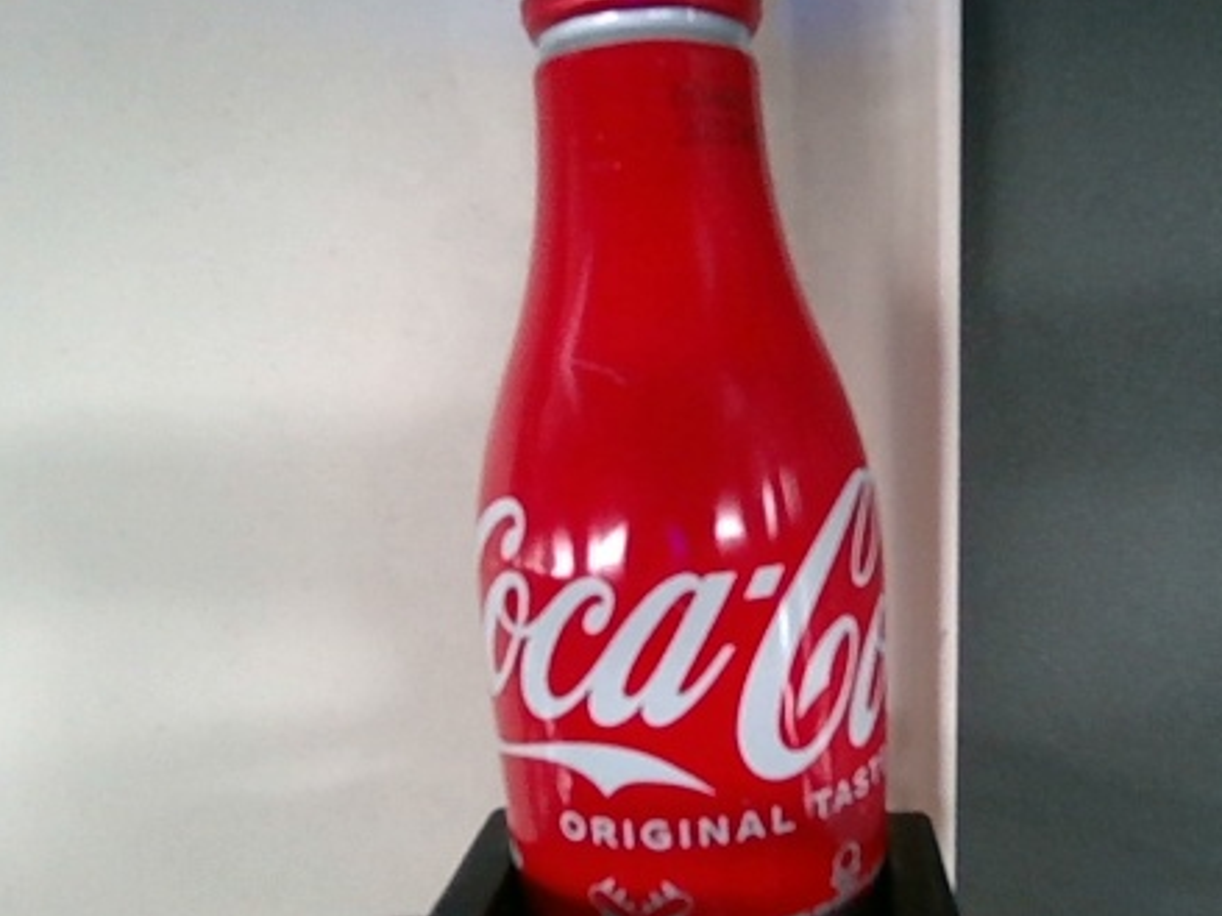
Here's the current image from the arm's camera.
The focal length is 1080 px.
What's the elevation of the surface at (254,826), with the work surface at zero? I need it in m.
Relative to the work surface, the height of the surface at (254,826) is 0.000 m.
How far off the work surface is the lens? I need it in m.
The lens's height over the work surface is 0.180 m.
